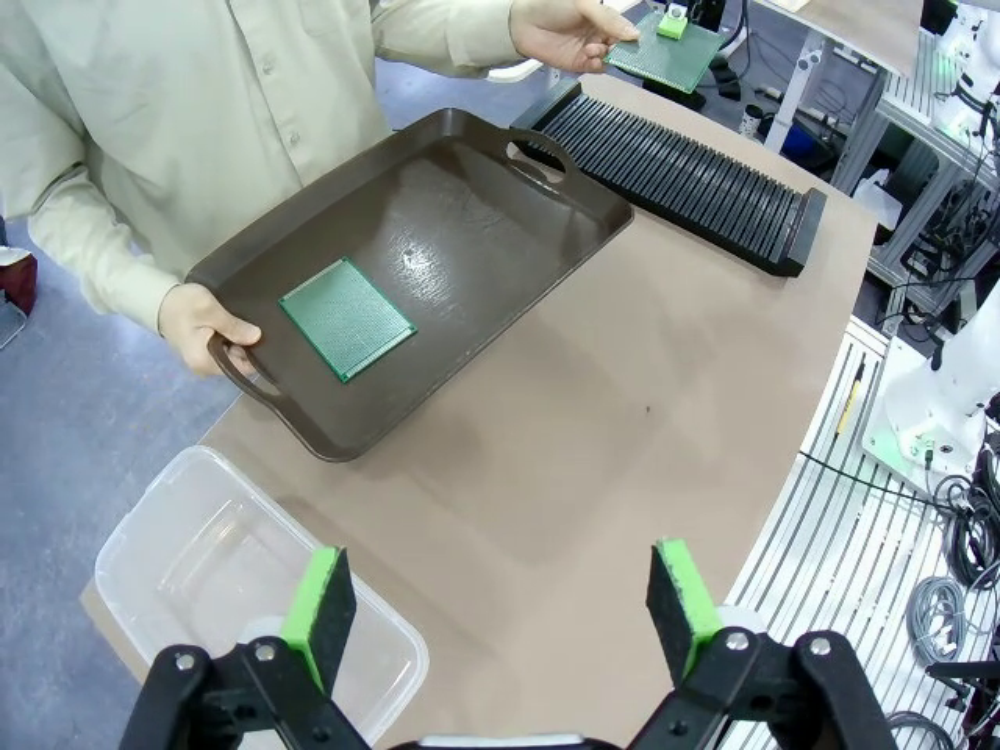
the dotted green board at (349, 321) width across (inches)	3.3
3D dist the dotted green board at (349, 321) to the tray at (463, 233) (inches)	6.0
